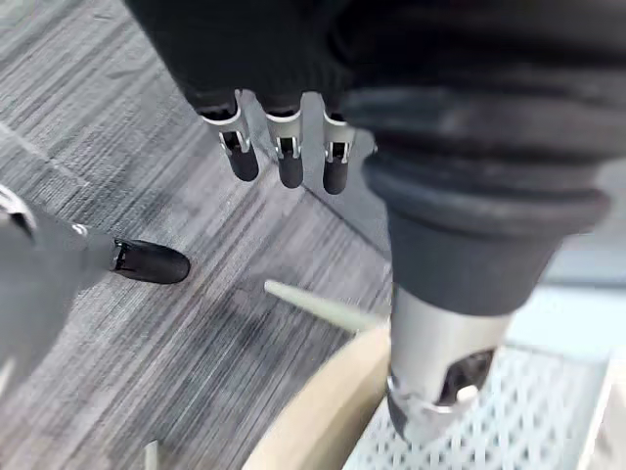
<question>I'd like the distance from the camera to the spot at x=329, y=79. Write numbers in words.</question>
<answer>Six centimetres.</answer>
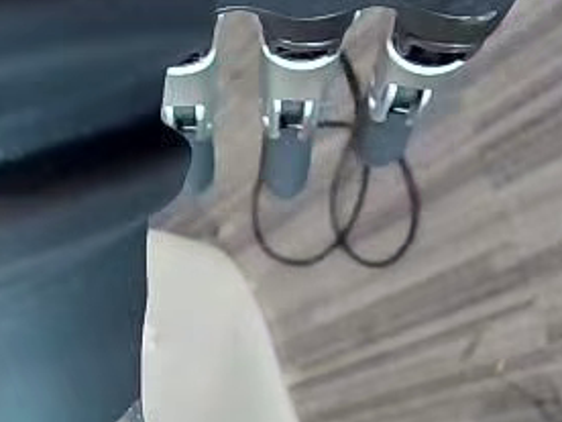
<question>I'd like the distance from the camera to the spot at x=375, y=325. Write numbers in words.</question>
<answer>Eighty centimetres.</answer>
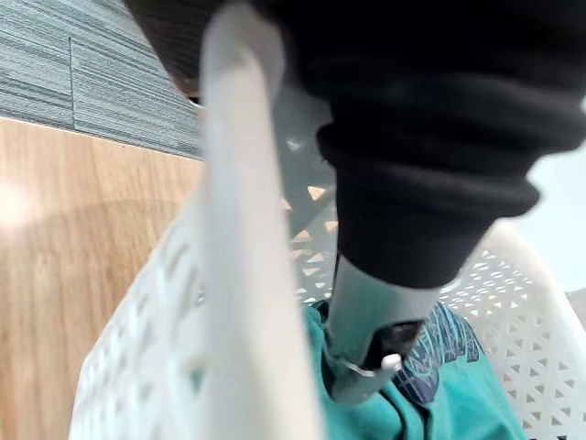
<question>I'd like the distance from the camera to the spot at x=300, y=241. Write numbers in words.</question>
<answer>Eleven centimetres.</answer>
